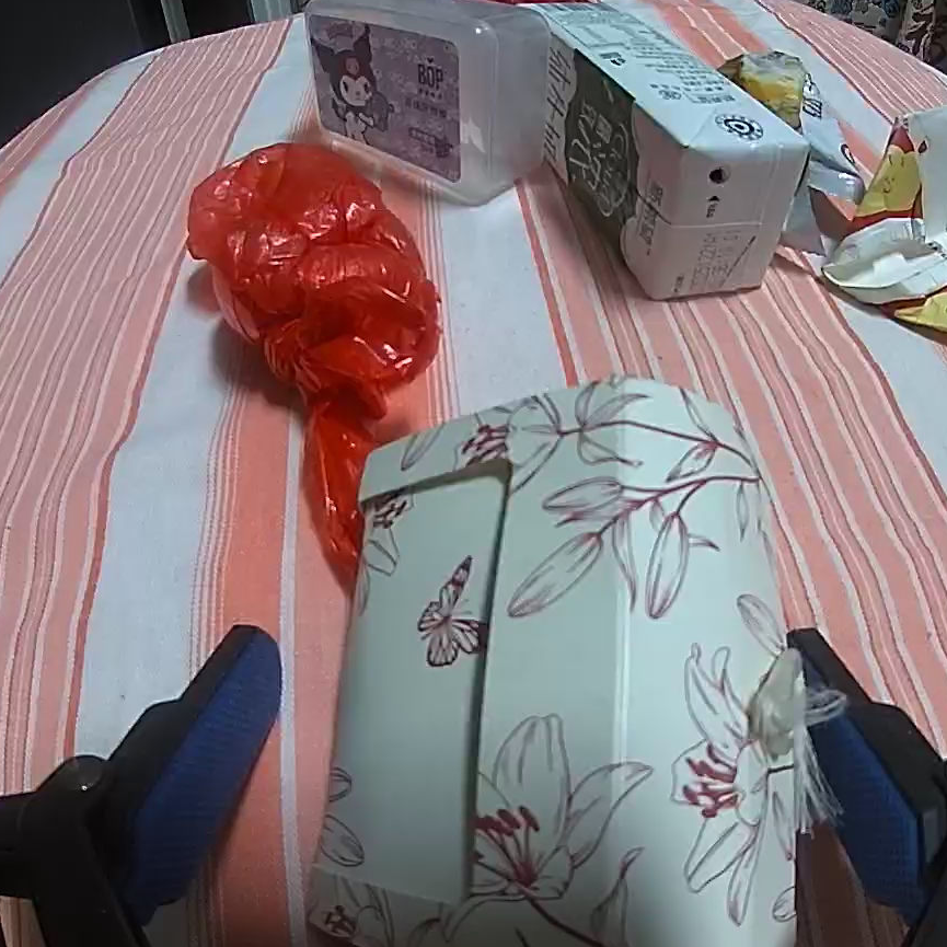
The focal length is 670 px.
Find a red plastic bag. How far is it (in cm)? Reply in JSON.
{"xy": [321, 278], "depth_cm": 12.6}
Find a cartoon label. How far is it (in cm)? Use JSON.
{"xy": [388, 85], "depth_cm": 18.1}
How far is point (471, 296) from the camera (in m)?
0.166
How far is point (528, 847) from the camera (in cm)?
6.2
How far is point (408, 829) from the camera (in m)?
0.069
